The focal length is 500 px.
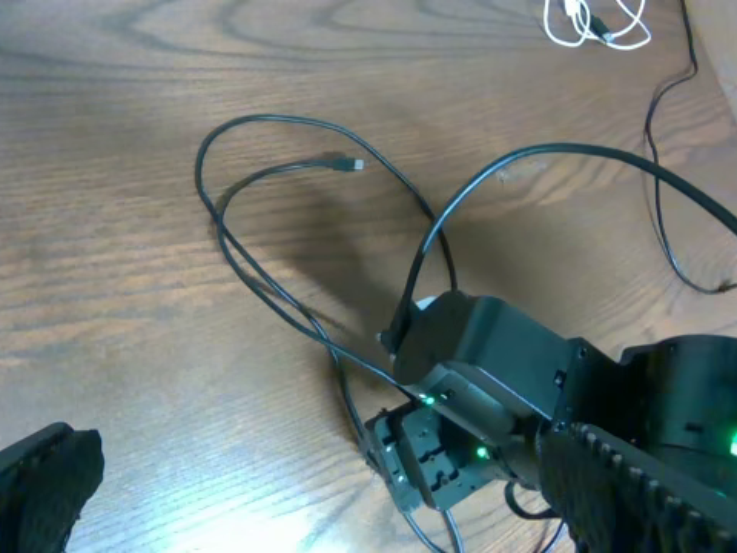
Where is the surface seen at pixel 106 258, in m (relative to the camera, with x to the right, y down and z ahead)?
(-0.197, -0.013, 0.357)

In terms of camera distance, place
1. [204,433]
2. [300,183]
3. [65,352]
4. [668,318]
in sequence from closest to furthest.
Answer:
[65,352] < [204,433] < [300,183] < [668,318]

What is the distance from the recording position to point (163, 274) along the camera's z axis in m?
0.375

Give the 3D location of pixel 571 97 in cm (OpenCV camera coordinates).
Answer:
(25.8, -22.9, 66.1)

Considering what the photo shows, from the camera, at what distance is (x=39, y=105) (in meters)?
0.356

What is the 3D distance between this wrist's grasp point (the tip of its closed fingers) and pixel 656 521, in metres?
0.054

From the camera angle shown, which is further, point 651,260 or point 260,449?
point 651,260

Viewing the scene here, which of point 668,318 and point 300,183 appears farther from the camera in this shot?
point 668,318

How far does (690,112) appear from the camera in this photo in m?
0.788

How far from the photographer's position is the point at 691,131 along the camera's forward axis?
0.778m

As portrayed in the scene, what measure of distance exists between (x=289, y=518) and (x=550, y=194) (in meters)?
0.451

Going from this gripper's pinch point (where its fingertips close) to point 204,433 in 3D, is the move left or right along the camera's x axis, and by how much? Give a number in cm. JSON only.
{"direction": "left", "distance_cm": 11.4}

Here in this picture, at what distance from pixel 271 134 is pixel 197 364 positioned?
0.700ft

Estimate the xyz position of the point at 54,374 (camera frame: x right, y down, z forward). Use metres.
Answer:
(-0.218, 0.068, 0.326)

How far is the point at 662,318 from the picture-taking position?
65.0cm

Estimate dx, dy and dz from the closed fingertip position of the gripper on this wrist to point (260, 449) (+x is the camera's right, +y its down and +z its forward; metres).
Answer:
(-0.075, 0.101, 0.288)

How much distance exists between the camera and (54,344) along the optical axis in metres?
0.329

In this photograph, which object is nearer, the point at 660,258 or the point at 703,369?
the point at 703,369

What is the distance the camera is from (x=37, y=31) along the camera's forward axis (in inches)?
14.45

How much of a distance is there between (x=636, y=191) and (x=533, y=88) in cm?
19.6

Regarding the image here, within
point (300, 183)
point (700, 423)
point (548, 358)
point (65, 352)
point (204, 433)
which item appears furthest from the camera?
point (300, 183)

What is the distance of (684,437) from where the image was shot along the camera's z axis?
0.202m

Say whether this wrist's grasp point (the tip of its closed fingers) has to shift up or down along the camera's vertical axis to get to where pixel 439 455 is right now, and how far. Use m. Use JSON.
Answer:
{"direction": "down", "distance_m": 0.083}

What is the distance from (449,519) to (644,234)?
449 millimetres

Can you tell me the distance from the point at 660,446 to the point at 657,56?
0.766 metres

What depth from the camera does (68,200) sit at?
353 millimetres

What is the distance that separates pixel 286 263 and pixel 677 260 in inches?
21.49
